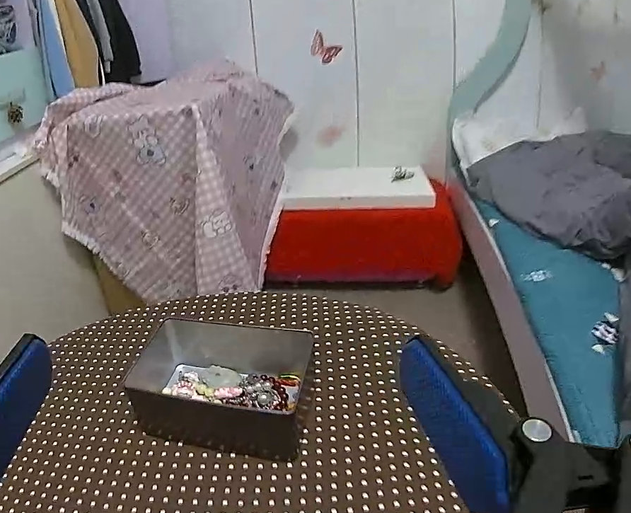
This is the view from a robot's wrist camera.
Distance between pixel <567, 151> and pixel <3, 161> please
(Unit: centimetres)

176.5 cm.

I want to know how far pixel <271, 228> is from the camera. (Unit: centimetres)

151.3 cm.

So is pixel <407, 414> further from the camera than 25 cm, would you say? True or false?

True.

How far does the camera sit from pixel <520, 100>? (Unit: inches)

61.9 in.

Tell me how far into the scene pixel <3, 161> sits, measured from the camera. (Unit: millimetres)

924 mm.

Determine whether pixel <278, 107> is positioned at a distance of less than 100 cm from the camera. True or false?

False.

